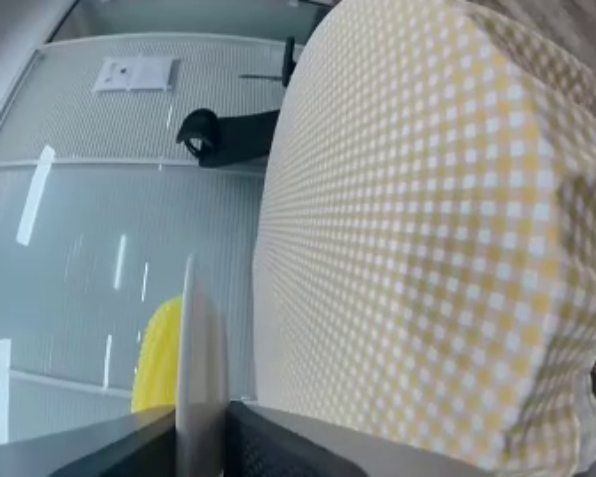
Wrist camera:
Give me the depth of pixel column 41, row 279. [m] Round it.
0.83 metres
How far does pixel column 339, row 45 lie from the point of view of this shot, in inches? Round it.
17 inches
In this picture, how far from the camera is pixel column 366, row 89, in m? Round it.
0.36 metres
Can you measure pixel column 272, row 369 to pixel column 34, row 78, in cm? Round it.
225 centimetres
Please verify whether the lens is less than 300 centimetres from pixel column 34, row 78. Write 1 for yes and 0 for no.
1
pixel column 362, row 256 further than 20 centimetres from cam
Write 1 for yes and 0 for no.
1
